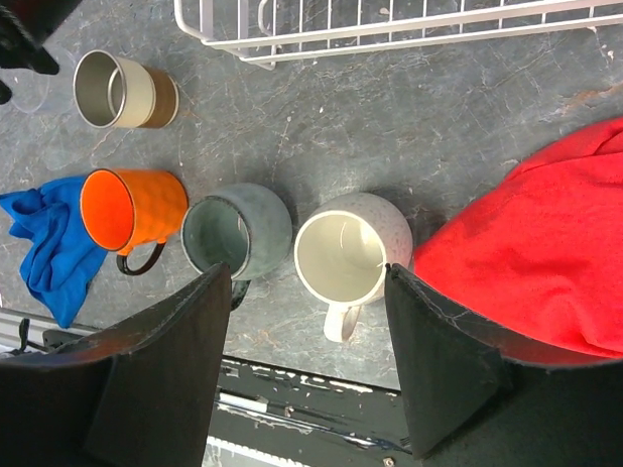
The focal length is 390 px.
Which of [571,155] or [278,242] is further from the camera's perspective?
[278,242]

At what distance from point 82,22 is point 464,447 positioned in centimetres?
62.8

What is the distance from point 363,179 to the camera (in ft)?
1.254

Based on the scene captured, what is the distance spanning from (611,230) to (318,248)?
0.712 feet

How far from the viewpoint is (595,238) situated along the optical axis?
0.916 ft

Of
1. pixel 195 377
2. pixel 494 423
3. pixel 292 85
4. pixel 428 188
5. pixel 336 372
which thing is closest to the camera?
pixel 494 423

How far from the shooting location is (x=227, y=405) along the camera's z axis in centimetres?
50.4

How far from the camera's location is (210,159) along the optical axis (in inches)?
17.94

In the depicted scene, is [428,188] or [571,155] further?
[428,188]

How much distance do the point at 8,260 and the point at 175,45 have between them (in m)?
0.504

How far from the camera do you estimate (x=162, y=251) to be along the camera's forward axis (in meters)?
0.511

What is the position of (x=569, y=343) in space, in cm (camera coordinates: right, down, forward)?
(18.8, 8.0, 28.5)

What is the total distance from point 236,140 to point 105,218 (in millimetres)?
177

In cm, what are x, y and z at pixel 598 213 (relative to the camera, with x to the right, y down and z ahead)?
(20.3, -1.4, 27.6)

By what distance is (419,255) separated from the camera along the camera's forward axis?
0.330 metres

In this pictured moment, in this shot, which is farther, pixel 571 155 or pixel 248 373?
pixel 248 373

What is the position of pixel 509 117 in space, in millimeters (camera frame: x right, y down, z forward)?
(163, -95, 321)

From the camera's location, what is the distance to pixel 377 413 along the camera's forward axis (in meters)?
0.414

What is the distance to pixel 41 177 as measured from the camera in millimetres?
595

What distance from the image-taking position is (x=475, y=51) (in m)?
0.324

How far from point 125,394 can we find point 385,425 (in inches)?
15.88

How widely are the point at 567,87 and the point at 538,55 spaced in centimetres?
3.3

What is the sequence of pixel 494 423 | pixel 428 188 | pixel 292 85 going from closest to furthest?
pixel 494 423 → pixel 428 188 → pixel 292 85
